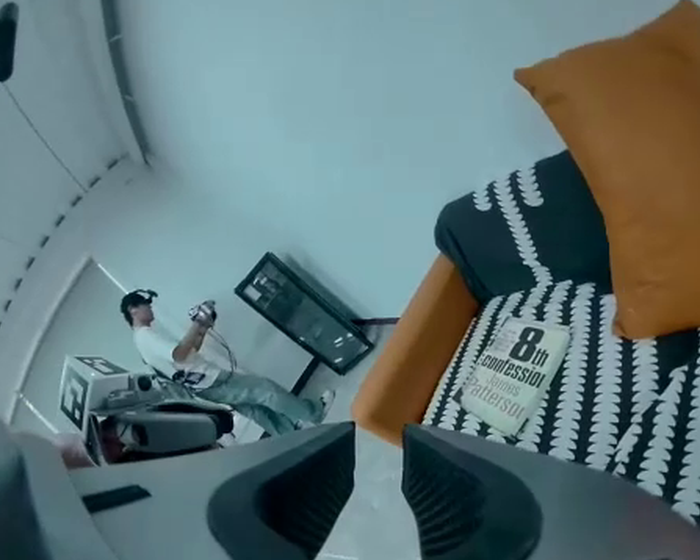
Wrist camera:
For this image, is the camera closer to pixel (462, 154) or not, when compared with pixel (256, 470)?
Options: No | Yes
-> No
How far does the camera sit from pixel (555, 404)?
Options: 62.9 cm | 29.2 cm | 135.2 cm
-> 29.2 cm
Find the depth of pixel (570, 335).
Options: 35.4 cm | 11.7 cm | 20.3 cm
-> 35.4 cm
How far off is pixel (469, 196) from whoever took this picture?
Options: 60.1 cm | 114.9 cm | 31.5 cm
-> 60.1 cm
How far into the scene is pixel (548, 333), counting from the camera?
Options: 17.9 cm | 37.3 cm | 4.1 cm | 8.6 cm
-> 37.3 cm
Estimate depth: pixel (395, 382).
Options: 202.7 cm | 104.5 cm | 393.3 cm | 53.8 cm
-> 53.8 cm
